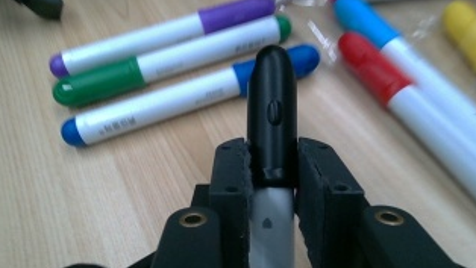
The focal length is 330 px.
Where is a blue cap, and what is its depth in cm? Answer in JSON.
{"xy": [358, 17], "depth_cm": 18.2}
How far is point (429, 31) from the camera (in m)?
0.194
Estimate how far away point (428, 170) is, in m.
0.148
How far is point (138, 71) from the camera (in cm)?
17.6
